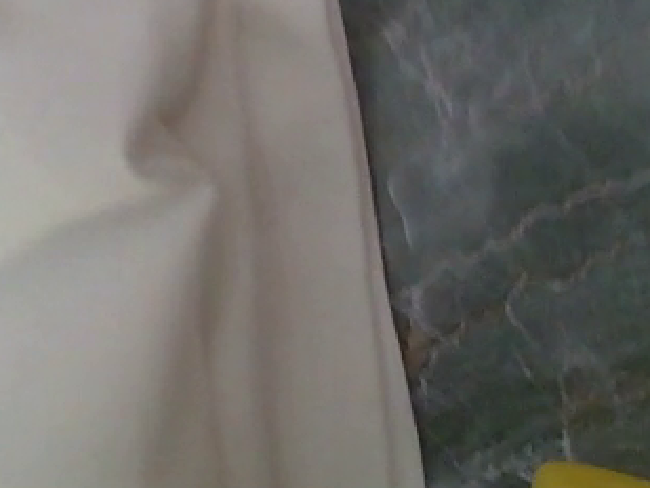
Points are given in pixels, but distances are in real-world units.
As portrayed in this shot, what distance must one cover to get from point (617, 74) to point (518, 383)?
0.051 meters

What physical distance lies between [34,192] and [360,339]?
0.190 ft

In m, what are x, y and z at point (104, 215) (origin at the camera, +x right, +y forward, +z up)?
(-0.033, 0.122, 0.004)

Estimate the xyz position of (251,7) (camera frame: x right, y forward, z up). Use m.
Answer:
(-0.012, 0.133, 0.039)

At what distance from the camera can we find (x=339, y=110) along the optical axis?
136mm

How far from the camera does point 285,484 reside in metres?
0.139

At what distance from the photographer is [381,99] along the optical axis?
13.9cm

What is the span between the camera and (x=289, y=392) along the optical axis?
0.138m

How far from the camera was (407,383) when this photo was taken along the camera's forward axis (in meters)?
0.141

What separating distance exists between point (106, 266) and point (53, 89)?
28mm

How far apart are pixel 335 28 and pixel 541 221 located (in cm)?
4.5

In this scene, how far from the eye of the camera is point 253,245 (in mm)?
134

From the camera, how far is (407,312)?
0.140m

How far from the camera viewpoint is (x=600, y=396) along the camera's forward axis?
5.22 inches

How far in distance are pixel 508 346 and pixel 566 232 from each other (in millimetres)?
20

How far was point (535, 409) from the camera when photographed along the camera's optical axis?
0.135 m

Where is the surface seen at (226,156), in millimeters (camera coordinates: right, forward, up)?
(-16, 130, 14)

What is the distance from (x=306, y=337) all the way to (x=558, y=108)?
0.054 m
